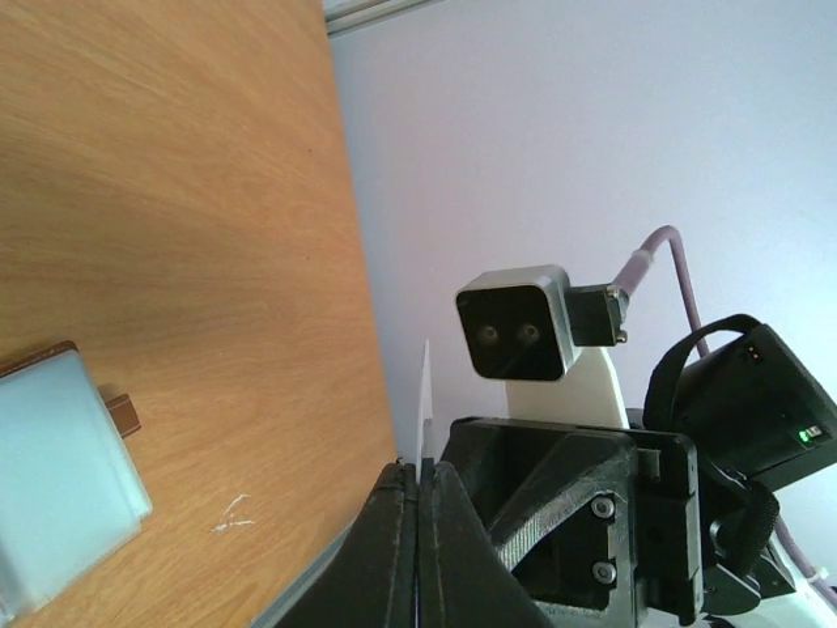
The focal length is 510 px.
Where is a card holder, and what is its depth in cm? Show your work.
Location: (59, 474)
Endpoints: (75, 348), (75, 580)
Size in the image = 580 − 348 = 232 px
Actual size ≈ 10.6 cm
Distance = focal length × actual size / size in the image = 510 × 10.6 / 232 = 23.3 cm
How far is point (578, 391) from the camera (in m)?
0.199
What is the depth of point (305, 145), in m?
0.609
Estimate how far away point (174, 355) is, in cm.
33.9
